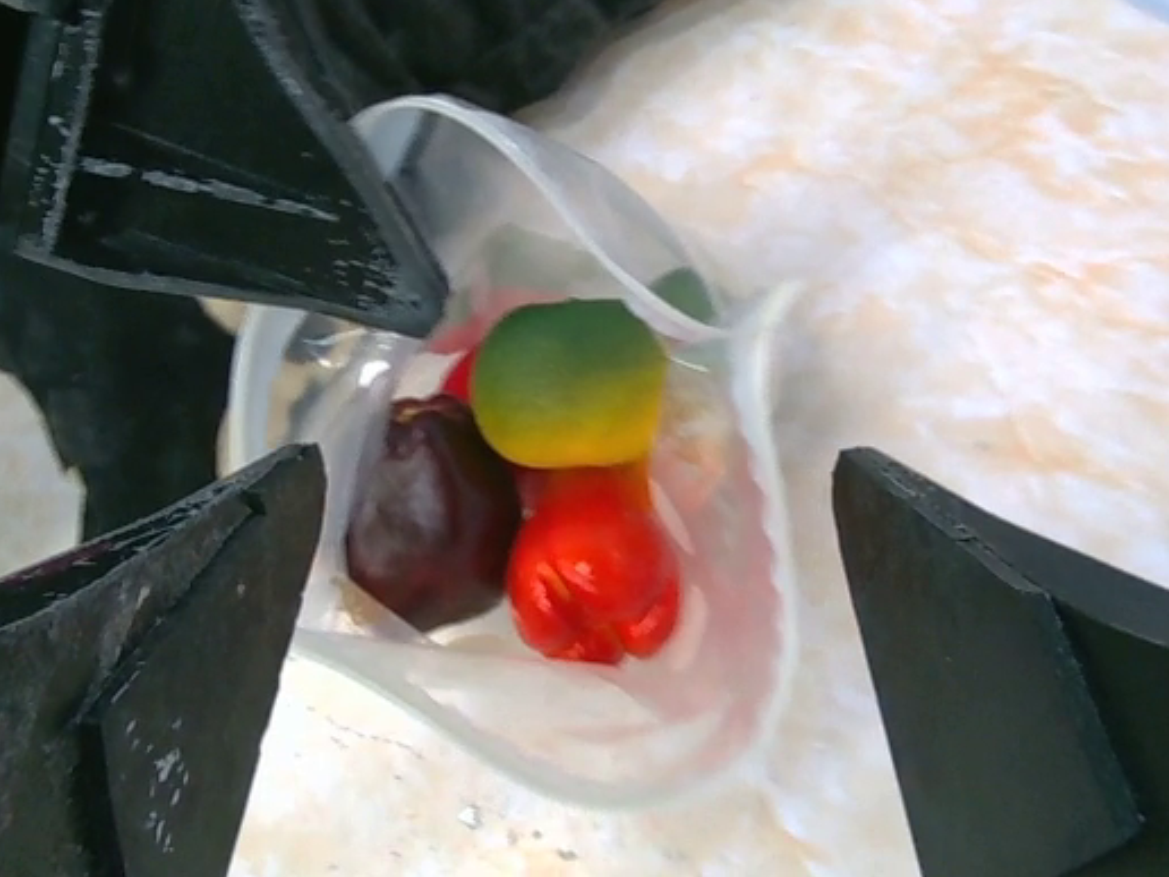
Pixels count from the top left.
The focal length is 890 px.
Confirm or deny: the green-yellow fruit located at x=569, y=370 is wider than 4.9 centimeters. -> Yep
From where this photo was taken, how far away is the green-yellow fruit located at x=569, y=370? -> Around 28.9 centimeters
